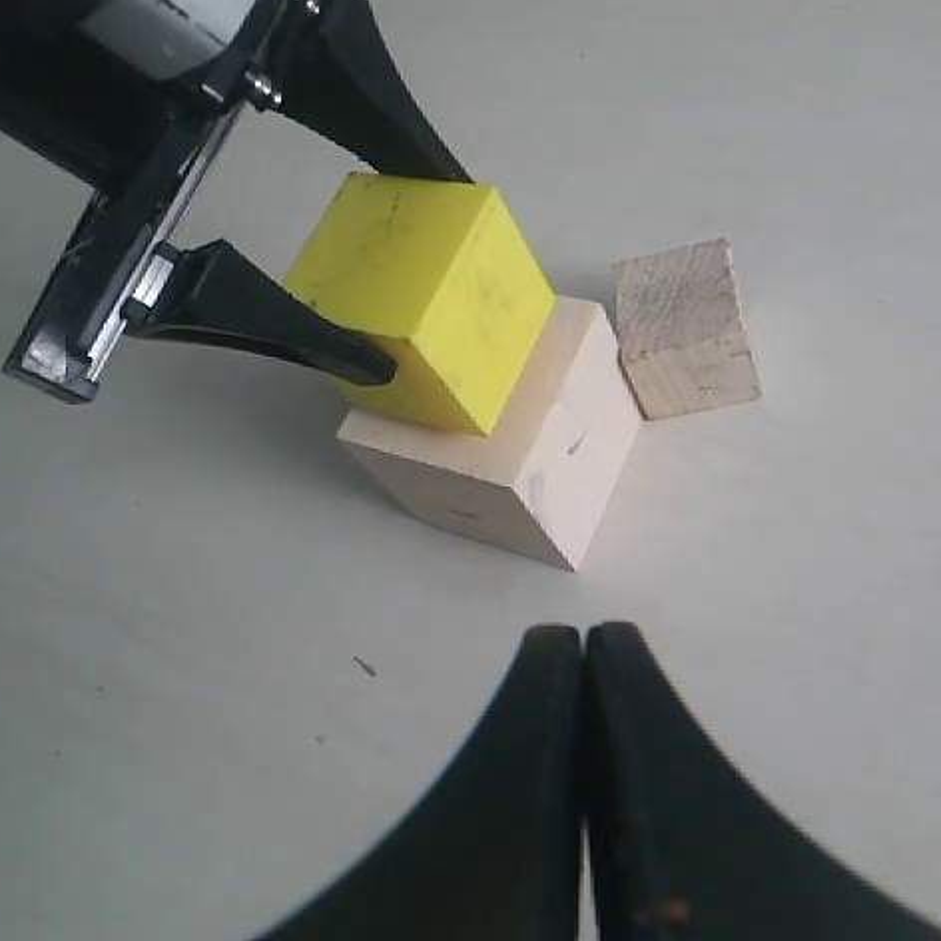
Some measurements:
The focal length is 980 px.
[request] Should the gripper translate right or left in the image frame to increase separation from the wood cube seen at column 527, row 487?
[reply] right
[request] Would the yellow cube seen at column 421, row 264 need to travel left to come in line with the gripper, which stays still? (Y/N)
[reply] N
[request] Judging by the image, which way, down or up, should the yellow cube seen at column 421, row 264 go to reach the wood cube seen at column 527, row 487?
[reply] down
